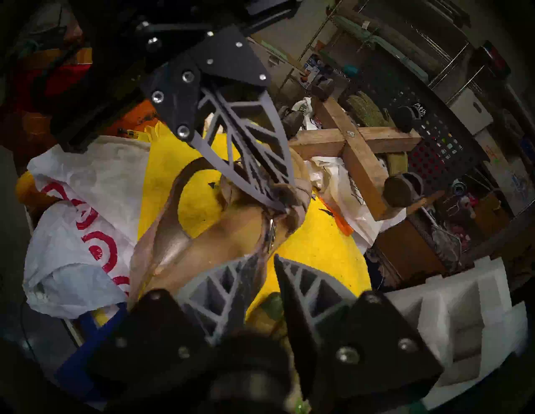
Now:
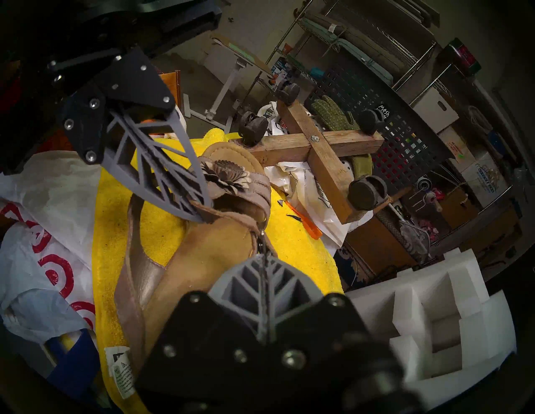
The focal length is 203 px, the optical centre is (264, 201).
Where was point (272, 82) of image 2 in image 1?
[304, 79]
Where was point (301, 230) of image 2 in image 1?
[333, 225]
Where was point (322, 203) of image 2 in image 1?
[355, 199]
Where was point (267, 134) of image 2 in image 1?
[301, 128]
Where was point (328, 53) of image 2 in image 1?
[362, 50]
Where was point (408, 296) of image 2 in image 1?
[436, 303]
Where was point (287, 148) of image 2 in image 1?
[322, 143]
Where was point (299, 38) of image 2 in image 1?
[332, 34]
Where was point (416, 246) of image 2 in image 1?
[448, 253]
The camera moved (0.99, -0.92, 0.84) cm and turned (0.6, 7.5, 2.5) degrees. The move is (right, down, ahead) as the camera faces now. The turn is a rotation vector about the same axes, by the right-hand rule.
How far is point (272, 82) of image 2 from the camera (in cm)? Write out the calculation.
Same point in image 1: (304, 79)
Lens distortion: too large to triangulate
Depth ~ 223.1 cm
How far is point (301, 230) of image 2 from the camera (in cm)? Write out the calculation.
Same point in image 1: (333, 225)
Lens distortion: small
With the camera's turn undone = (333, 225) rotated by (-0.6, -7.5, -2.5) degrees = (306, 224)
Parallax in y = 224 - 230 = -6 px, too small to triangulate
Depth ~ 33.6 cm
